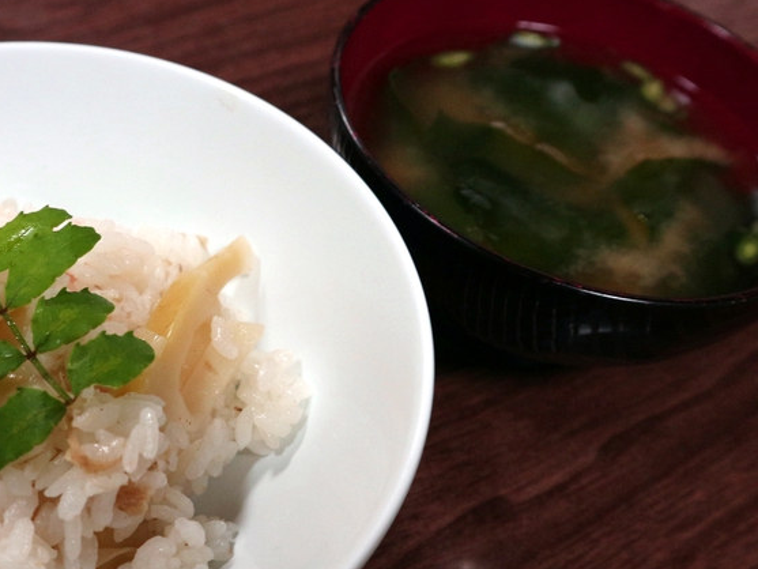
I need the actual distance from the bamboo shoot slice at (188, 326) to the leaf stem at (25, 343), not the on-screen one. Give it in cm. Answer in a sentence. The real-world distance between the bamboo shoot slice at (188, 326) and the leaf stem at (25, 343) is approximately 3.1 cm.
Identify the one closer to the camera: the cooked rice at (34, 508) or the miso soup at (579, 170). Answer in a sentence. Of the cooked rice at (34, 508) and the miso soup at (579, 170), the one in front from the camera's view is the cooked rice.
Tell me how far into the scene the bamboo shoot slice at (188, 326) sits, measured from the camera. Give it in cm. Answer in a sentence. Seen from the camera, the bamboo shoot slice at (188, 326) lies at a depth of 17.9 cm.
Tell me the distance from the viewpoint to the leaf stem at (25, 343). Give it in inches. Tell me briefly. The depth of the leaf stem at (25, 343) is 6.5 in.
